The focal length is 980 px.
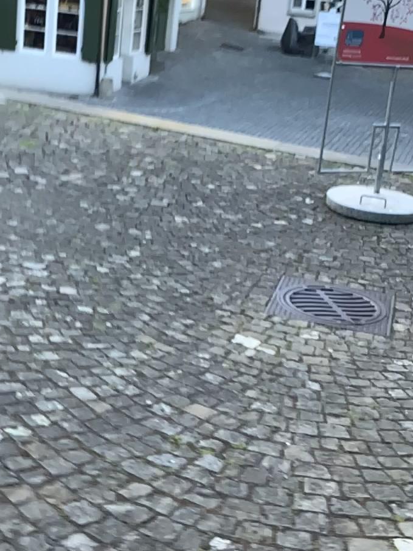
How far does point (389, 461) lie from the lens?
301 centimetres

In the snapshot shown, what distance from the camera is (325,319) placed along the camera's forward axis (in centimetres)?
429

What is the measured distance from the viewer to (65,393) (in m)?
3.17

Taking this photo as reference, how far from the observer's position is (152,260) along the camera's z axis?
4.78m

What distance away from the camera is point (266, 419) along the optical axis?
320 centimetres

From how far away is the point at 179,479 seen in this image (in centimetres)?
272

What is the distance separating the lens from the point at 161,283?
14.7 feet
